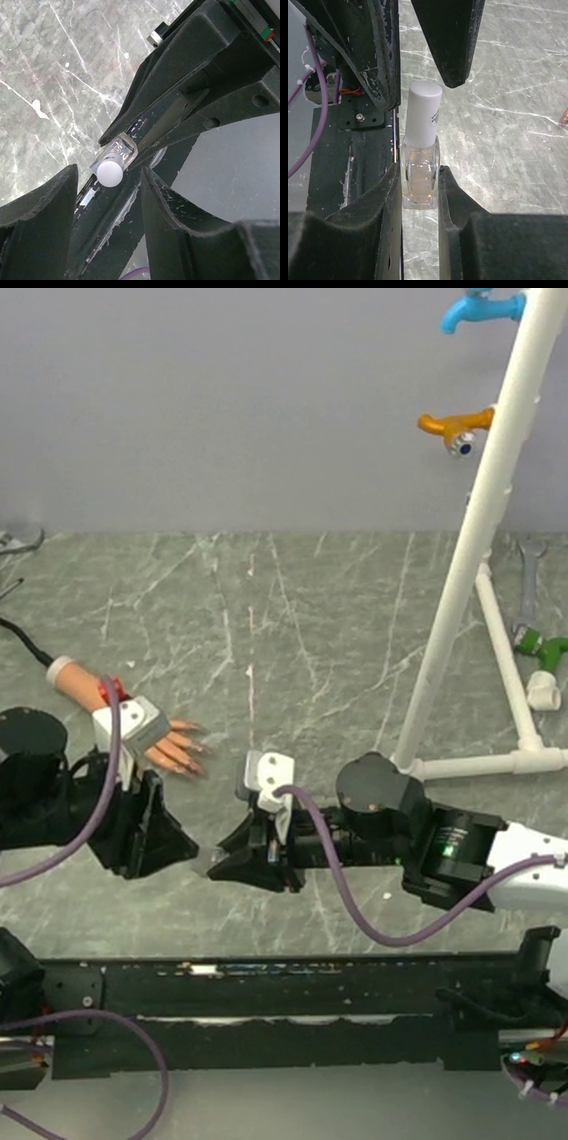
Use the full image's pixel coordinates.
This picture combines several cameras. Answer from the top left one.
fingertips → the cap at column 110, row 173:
0.5 centimeters
